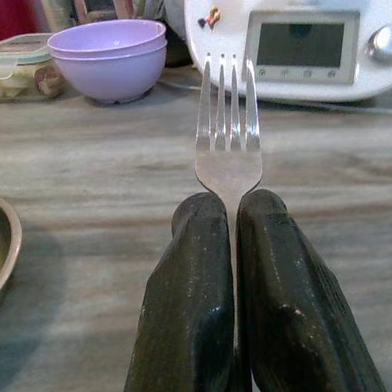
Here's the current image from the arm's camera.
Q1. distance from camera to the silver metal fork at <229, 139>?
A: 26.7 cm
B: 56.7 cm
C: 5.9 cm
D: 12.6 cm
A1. D: 12.6 cm

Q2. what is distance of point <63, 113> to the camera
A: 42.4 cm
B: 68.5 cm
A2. A: 42.4 cm

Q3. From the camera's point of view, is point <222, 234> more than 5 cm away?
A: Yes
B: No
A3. A: Yes

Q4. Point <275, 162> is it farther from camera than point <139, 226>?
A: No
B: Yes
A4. B: Yes

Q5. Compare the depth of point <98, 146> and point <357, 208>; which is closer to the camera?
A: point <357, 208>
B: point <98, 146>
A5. A: point <357, 208>

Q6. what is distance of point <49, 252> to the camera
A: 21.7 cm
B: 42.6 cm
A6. A: 21.7 cm

